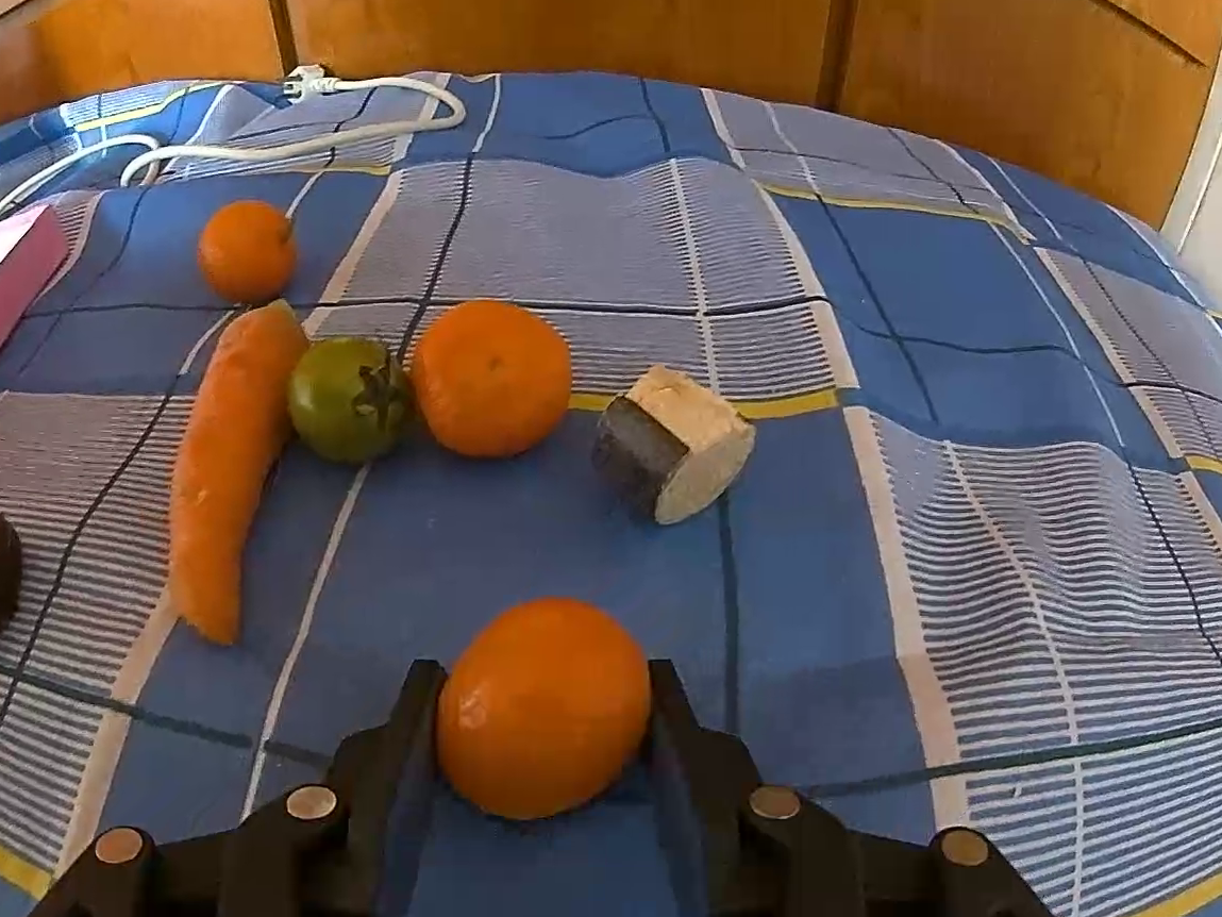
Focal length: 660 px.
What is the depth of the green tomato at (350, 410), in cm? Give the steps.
Real size ≈ 3.2 cm
Opposite edges: (338, 336), (359, 463)
Apparent size = √((359 − 338)² + (463 − 336)²) = 129 px
Depth = focal length × real size / apparent size = 660 × 3.2 / 129 = 16.4 cm
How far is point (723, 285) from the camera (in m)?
0.21
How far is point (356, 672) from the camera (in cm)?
12.9
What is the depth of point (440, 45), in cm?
36.5
